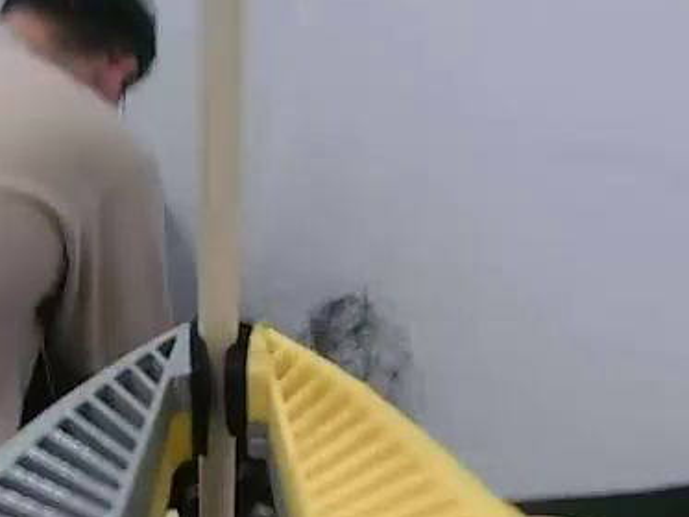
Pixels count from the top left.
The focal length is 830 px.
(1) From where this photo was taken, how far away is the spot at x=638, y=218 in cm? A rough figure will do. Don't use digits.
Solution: eighty-one centimetres
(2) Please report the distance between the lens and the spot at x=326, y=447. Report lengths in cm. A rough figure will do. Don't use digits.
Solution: ten centimetres
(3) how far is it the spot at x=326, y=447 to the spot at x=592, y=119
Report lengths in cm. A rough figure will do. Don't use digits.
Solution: eighty centimetres
